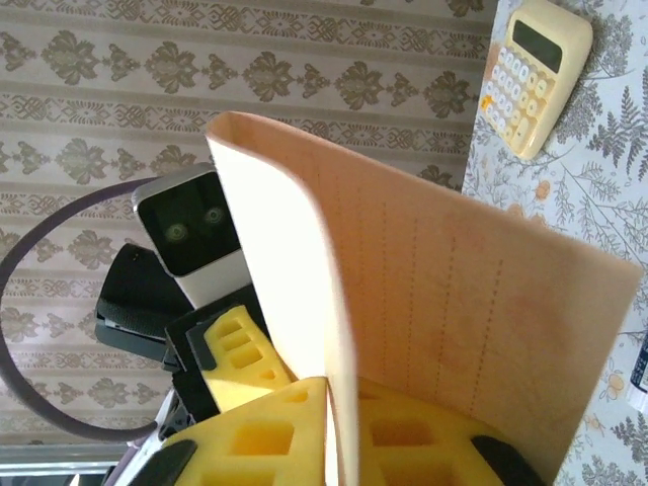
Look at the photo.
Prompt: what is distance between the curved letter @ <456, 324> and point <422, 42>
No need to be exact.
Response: About 0.60 m

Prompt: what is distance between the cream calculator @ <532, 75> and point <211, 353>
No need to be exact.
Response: About 0.39 m

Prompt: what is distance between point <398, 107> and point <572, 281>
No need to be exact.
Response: About 0.59 m

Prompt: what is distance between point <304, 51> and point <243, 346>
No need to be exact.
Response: About 0.52 m

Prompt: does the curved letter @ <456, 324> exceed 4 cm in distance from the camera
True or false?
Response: True

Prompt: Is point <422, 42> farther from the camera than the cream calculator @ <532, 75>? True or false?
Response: True

